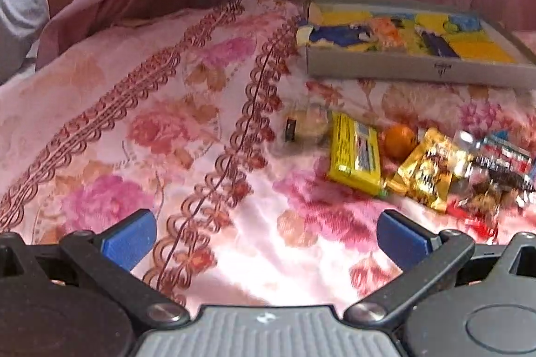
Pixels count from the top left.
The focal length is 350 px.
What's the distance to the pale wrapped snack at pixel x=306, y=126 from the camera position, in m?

0.36 m.

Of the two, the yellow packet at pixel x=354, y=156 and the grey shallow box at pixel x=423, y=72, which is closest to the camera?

The yellow packet, I think.

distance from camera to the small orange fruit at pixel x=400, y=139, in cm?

Roughly 34 cm.

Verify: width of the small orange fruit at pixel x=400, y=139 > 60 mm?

no

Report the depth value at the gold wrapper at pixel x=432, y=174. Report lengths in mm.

Maybe 308 mm.

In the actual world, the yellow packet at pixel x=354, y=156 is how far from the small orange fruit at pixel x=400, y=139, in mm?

About 63 mm, straight-line.

